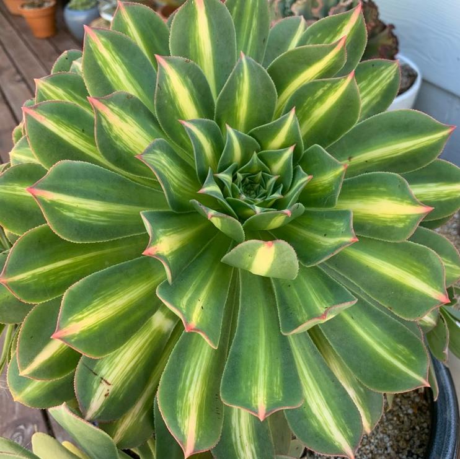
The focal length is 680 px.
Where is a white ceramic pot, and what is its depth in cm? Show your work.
Pixel: (411, 91)
Edge pixels: (404, 108), (412, 61)
Apparent size = sqrt((412 - 404)^2 + (108 - 61)^2) = 48 px
Real size ≈ 9.0 cm
Distance from the camera = focal length * real size / apparent size = 680 * 9.0 / 48 = 127.5 cm
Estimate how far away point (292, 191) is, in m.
0.751
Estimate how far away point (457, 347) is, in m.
0.818
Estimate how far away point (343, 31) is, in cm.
79.9
